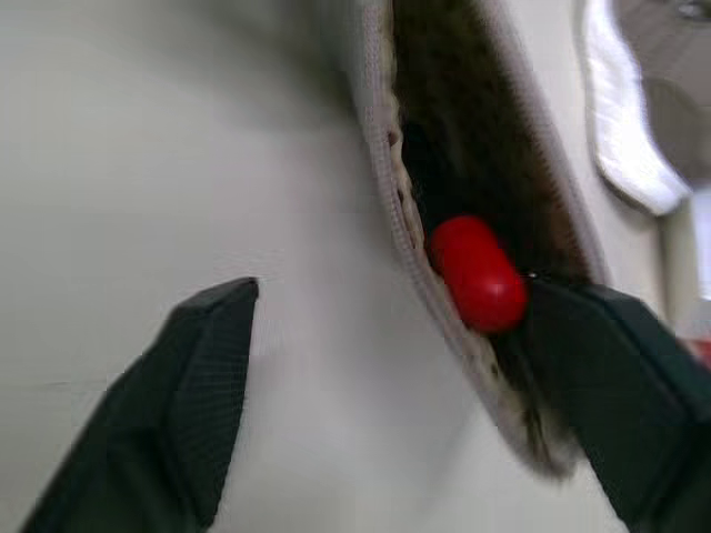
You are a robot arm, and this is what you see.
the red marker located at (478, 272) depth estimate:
0.097 meters
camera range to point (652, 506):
0.063 meters
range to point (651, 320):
0.070 meters
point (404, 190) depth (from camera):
0.102 meters
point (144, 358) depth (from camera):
0.064 meters
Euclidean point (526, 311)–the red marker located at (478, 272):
0.015 meters
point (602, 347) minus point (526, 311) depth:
-0.028 meters
